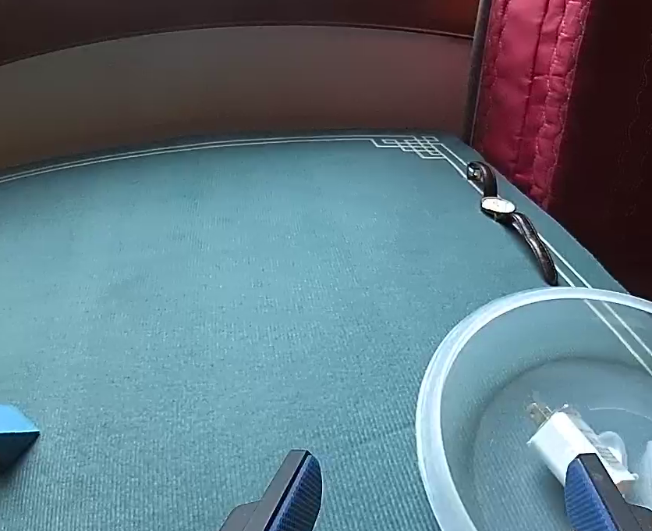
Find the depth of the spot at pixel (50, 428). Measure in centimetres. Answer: Roughly 20.4 cm.
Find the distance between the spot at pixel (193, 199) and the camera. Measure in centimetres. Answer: Roughly 39.8 cm.
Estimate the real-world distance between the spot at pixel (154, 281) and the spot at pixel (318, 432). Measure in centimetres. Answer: Roughly 15.8 cm.
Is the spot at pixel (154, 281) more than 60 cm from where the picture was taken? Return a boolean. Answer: False
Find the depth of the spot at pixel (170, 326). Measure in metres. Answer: Roughly 0.269 m.
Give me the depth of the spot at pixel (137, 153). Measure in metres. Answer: Roughly 0.491 m.
